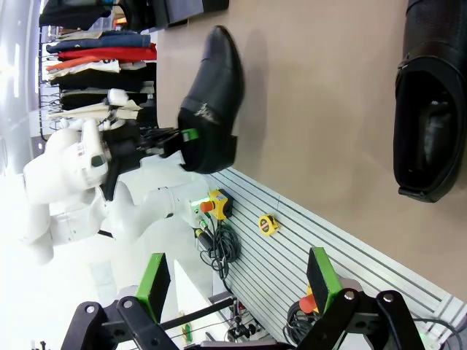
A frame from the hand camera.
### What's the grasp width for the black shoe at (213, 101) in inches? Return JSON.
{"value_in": 3.9}

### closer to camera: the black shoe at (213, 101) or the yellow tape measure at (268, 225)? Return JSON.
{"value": "black shoe"}

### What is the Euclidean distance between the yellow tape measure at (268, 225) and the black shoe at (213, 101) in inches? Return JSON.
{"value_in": 16.4}

